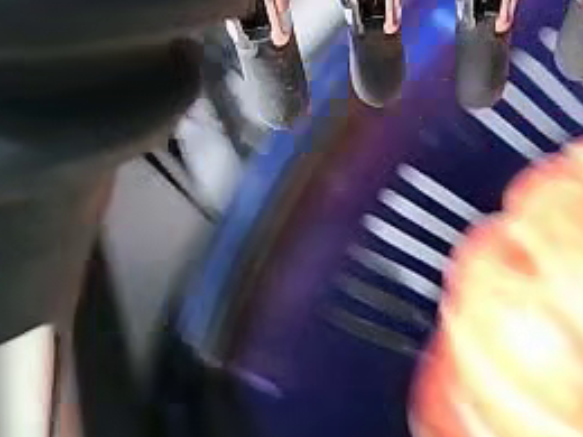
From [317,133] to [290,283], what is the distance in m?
0.069

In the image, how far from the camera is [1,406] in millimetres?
73

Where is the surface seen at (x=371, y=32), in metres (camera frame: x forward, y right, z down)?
(0.155, 0.017, -0.040)

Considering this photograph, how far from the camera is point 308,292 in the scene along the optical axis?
333mm

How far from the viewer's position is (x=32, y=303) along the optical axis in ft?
0.221

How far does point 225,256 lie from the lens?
0.312 meters

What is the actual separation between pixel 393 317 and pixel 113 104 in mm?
311

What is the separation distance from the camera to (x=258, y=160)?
313mm

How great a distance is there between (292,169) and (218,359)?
86 mm

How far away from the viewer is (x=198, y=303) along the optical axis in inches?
12.09

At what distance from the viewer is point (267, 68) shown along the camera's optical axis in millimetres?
156

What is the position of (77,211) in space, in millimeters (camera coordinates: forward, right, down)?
(65, -18, 0)

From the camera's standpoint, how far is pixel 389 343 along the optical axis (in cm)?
35.9

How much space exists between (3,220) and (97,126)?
1.1cm

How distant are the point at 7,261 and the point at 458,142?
0.291 metres

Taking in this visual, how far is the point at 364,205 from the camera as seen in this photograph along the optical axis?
13.12 inches

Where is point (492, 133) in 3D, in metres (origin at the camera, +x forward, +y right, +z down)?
(0.331, 0.096, -0.041)
